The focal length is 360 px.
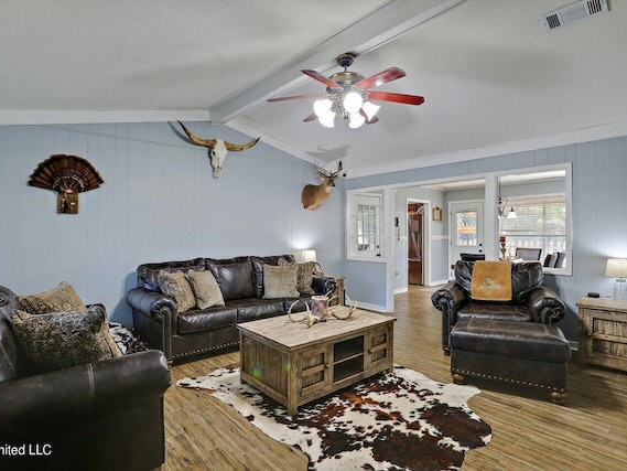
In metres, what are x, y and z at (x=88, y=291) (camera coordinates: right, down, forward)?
(-2.53, 0.63, 3.98)

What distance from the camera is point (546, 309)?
11.2ft

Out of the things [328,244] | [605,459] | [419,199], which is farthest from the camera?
[419,199]

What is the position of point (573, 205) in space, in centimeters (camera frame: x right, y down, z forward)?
(297, -34, 411)

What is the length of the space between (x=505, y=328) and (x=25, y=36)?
4.11 m

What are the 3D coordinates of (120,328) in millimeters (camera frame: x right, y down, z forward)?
(-1791, 859, 3284)

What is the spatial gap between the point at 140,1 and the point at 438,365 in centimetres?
382

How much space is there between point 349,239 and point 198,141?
3229 millimetres

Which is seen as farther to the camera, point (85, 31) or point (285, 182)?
point (285, 182)

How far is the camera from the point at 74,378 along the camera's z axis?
1587mm

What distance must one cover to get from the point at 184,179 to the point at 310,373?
318 centimetres

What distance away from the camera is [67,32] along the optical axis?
7.66ft

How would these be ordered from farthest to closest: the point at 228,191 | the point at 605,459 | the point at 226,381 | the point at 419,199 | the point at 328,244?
the point at 419,199 → the point at 328,244 → the point at 228,191 → the point at 226,381 → the point at 605,459

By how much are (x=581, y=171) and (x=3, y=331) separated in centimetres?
523

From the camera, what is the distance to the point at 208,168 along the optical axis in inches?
193

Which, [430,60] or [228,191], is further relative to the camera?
[228,191]

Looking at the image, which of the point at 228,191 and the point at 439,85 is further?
the point at 228,191

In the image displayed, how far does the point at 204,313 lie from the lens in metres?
3.71

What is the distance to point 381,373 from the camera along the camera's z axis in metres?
3.27

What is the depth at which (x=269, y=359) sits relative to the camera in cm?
278

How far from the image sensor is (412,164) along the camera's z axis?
5.58m

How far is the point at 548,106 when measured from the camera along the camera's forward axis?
3714 millimetres

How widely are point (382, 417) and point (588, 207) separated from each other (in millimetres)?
3374
